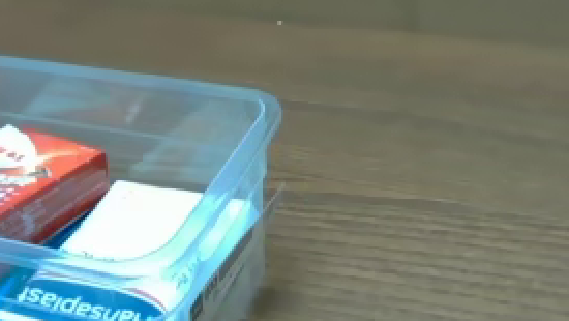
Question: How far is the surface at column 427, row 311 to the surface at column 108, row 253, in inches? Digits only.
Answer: 6.2

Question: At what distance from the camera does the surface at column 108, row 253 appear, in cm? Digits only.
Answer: 31.1

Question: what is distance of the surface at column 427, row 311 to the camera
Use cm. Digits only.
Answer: 33.2

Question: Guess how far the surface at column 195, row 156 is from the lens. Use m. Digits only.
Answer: 0.347

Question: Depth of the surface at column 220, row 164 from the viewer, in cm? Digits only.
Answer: 34.6

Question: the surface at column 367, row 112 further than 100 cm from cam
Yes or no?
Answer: No

